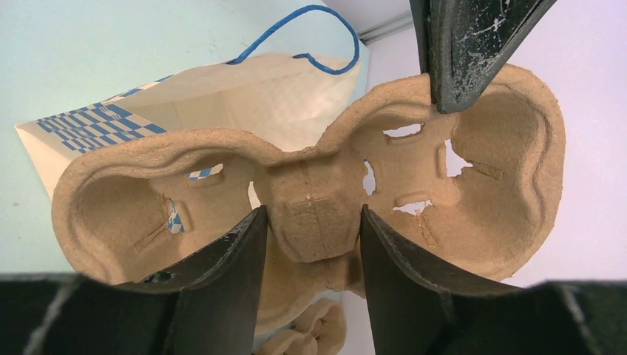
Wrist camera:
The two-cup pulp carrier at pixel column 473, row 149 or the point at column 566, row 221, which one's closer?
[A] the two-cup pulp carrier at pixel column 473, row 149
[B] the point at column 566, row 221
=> [A]
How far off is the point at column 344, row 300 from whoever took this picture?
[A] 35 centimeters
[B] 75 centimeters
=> [B]
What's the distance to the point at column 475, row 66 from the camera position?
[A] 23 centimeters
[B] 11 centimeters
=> [B]
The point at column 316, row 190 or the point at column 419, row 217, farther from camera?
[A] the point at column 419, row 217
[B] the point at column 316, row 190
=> [A]
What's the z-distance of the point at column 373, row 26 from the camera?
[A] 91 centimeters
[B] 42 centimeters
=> [A]
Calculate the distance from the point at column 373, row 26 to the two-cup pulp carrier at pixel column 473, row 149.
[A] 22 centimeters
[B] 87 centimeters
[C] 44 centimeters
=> [B]
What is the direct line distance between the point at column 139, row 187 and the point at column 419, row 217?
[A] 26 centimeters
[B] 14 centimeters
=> [B]
